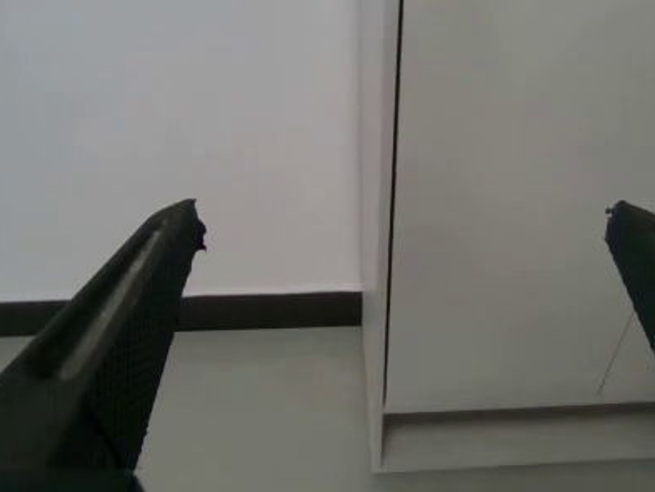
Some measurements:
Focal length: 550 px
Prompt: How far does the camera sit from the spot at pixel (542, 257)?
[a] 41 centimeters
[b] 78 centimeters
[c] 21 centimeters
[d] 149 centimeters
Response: a

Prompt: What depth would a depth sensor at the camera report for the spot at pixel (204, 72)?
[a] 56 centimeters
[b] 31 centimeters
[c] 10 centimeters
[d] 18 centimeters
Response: a

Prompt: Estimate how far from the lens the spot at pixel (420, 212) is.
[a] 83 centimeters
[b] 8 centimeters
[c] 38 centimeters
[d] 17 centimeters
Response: c

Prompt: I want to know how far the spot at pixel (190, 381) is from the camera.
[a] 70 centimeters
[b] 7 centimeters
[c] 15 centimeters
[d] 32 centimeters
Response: a

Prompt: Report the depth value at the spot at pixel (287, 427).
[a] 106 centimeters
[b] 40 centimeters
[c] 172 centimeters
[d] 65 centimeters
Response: d

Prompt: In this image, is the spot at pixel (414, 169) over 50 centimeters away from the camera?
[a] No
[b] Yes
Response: a

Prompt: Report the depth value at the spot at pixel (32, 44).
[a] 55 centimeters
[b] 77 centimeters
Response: a

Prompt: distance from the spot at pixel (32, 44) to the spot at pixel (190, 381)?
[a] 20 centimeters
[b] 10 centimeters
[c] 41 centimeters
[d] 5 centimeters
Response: c

